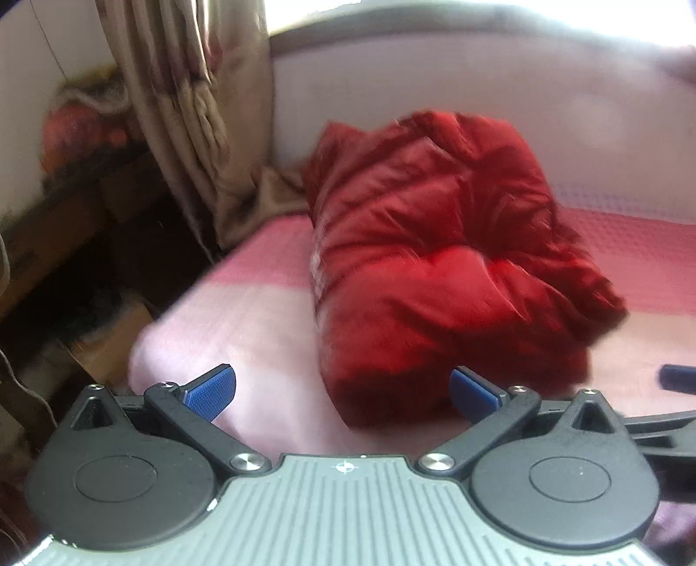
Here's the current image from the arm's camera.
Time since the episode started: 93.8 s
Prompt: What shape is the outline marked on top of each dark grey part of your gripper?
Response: Round, like an oval

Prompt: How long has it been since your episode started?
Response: 93.8 s

Prompt: Estimate how far from the lens the surface at (168, 88) is. Answer in a sentence.
Response: That's 24.6 in.

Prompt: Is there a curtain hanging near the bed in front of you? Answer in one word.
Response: Yes

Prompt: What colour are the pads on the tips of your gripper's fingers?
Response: Blue

Prompt: What depth would a depth sensor at the camera report for the pink bedspread near (244, 314)? Answer in a sentence.
Response: The depth is 17.6 in.

Prompt: Quick sanity check: the surface at (273, 317) more than 40 in out from the camera?
Response: No.

